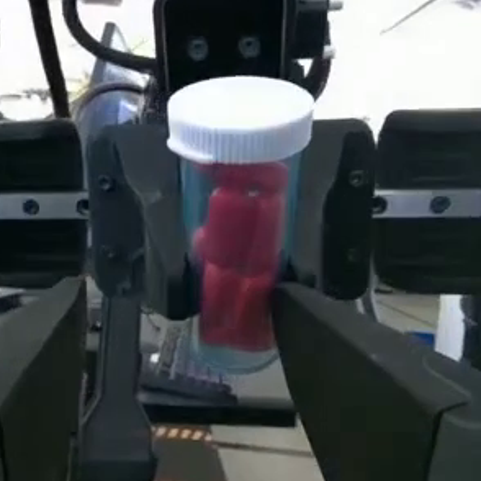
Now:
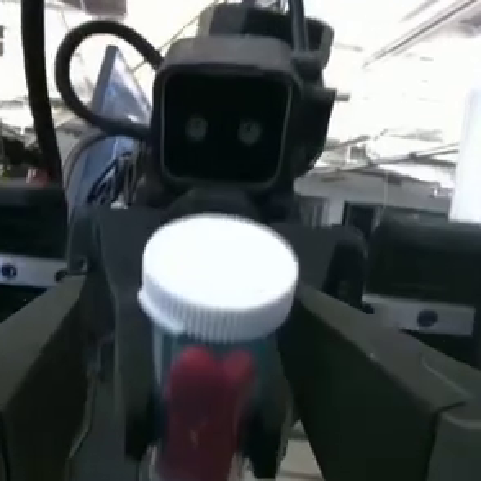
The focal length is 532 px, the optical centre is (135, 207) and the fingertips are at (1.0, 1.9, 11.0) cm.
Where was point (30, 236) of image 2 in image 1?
[47, 174]
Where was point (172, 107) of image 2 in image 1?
[173, 28]
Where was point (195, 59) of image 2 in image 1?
out of view
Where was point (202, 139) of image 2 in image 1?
[203, 59]
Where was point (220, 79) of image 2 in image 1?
out of view
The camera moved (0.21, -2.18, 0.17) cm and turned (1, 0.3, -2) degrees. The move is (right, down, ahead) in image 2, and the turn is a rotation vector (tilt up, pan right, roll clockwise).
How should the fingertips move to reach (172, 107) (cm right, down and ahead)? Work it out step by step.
Match in image 1: (173, 28)
Lens distortion: small
Without the rotation = (173, 28) rotated by (-1, -0.3, 2) degrees = (176, 40)
Disparity in y = 40 - 107 = -67 px
Pixels from centre = 40 - 207 = -167 px
Depth = (focal length · move down - pixels from centre · move ahead) / disparity = (532 · (-2.18) - (-167) · 0.17) / (-67) = (-1159.76 - (-28.39)) / (-67) = -1131.37 / (-67) = 16.9 cm
Right of the camera = (x - centre x) · depth / focal length = (172 - 135) · 16.9 / 532 = 1.2 cm
Down from the camera = (y - centre y) · depth / focal length = (107 - 207) · 16.9 / 532 = -3.2 cm
Offset = (right, down, depth) - fingertips = (1.2, -3.2, 16.9) - (1.0, 1.9, 11.0) = (0.2, -5.1, 5.9) cm
Between the fingers? no
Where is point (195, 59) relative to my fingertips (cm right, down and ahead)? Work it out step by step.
Match in image 1: out of view, so can't triangulate
Estimated depth ≈ 16.9 cm
Right of the camera = (x - centre x) · depth / focal length = (195 - 135) · 16.9 / 532 = 1.9 cm
Down from the camera = (y - centre y) · depth / focal length = (59 - 207) · 16.9 / 532 = -4.7 cm
Offset = (right, down, depth) - fingertips = (1.9, -4.7, 16.9) - (1.0, 1.9, 11.0) = (0.9, -6.6, 5.9) cm
Between the fingers? no
